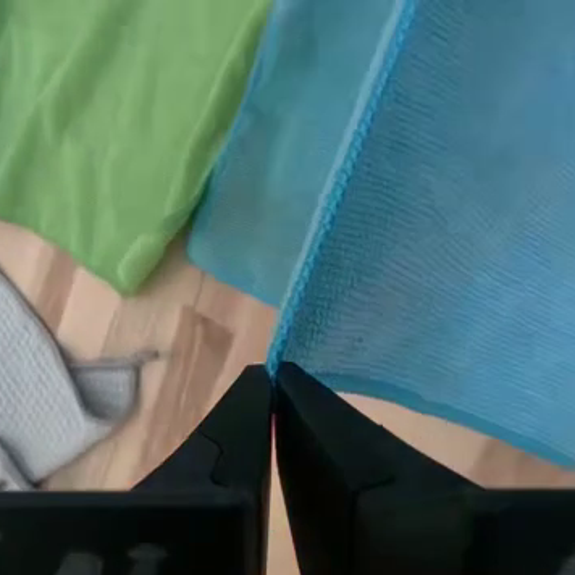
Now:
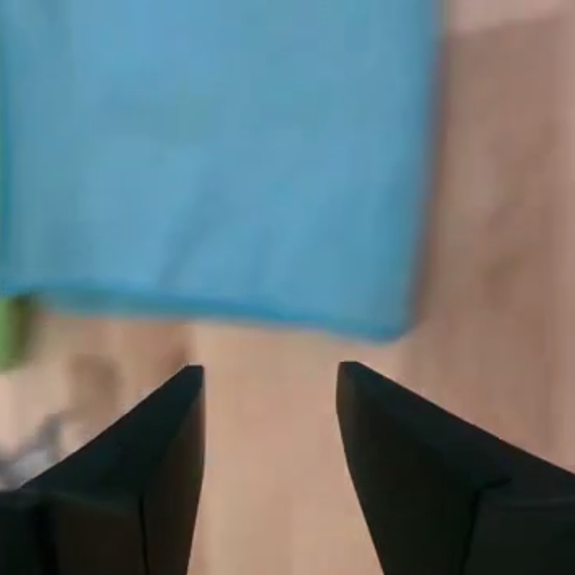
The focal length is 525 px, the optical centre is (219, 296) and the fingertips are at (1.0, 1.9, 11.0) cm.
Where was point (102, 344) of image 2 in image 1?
[227, 312]
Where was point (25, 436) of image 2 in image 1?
[110, 356]
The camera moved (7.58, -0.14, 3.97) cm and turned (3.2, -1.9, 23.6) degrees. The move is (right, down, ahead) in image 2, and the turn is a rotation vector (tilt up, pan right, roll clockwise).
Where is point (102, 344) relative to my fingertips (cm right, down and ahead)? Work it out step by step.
Same point in image 1: (227, 312)
Lens distortion: small
With the camera's turn undone = (227, 312) rotated by (-3.2, 1.9, -23.6) degrees = (256, 333)
Parallax in x = 256 - 102 = 154 px
Pixels from centre = 256 - 219 = 37 px
Depth = (focal length * move right - pixels from centre * move ahead) / parallax = (525 * 7.58 - 37 * 3.97) / 154 = (3979.5 - 146.89) / 154 = 3832.61 / 154 = 24.9 cm
Right of the camera = (x - centre x) * depth / focal length = (102 - 219) * 24.9 / 525 = -5.5 cm
Down from the camera = (y - centre y) * depth / focal length = (344 - 296) * 24.9 / 525 = 2.3 cm
Offset = (right, down, depth) - fingertips = (-5.5, 2.3, 24.9) - (1.0, 1.9, 11.0) = (-6.5, 0.4, 13.9) cm
Would the fingertips close on that exact spot? no
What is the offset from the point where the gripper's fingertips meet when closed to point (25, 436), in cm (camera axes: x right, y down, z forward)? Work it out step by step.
Same point in image 1: (110, 356)
Lens distortion: small
With the camera's turn undone = (110, 356) rotated by (-3.2, 1.9, -23.6) degrees = (166, 420)
Parallax in x = 166 - 25 = 141 px
Pixels from centre = 166 - 219 = -53 px
Depth = (focal length * move right - pixels from centre * move ahead) / parallax = (525 * 7.58 - (-53) * 3.97) / 141 = (3979.5 - (-210.41)) / 141 = 4189.91 / 141 = 29.7 cm
Right of the camera = (x - centre x) * depth / focal length = (25 - 219) * 29.7 / 525 = -11.0 cm
Down from the camera = (y - centre y) * depth / focal length = (436 - 296) * 29.7 / 525 = 7.9 cm
Offset = (right, down, depth) - fingertips = (-11.0, 7.9, 29.7) - (1.0, 1.9, 11.0) = (-12.0, 6.0, 18.7) cm
Would the fingertips close on that exact spot? no
